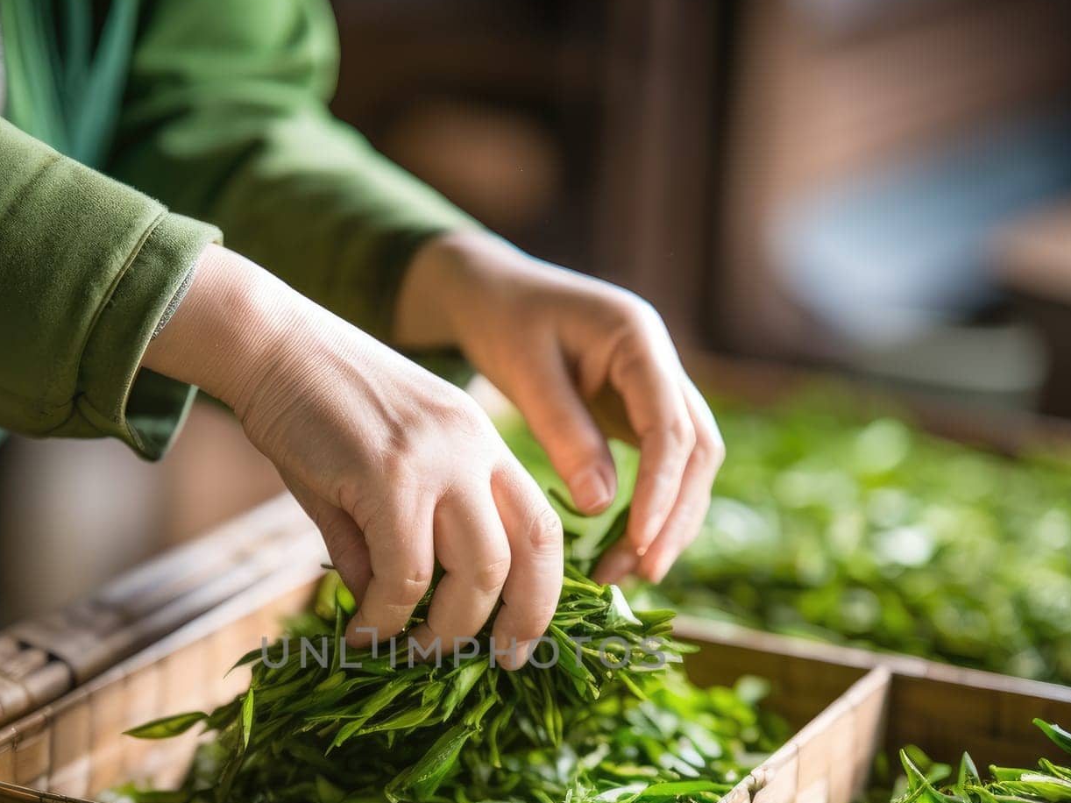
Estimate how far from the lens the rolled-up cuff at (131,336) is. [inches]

35.5 in.

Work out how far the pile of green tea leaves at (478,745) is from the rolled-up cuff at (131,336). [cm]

24.7 cm.

